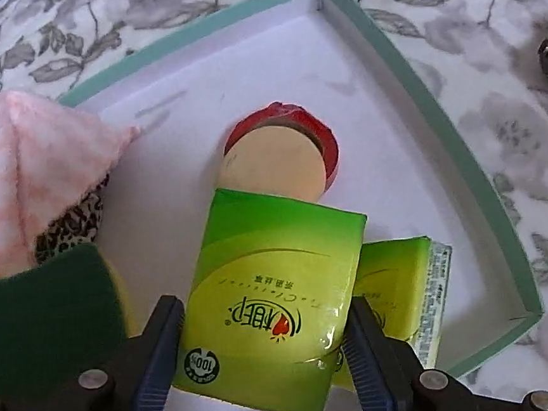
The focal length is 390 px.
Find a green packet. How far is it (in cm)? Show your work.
Location: (276, 263)
Edge pixels: (193, 286), (346, 319)
Apparent span = sqrt((346 - 193)^2 + (319 - 286)^2) = 157 px
Physical span ≈ 4.4 cm
Depth = focal length * physical span / apparent span = 390 * 4.4 / 157 = 10.9 cm
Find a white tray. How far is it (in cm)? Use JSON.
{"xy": [301, 42], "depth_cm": 23.2}
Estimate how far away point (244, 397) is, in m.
0.099
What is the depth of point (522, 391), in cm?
14.4
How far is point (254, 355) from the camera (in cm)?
10.1
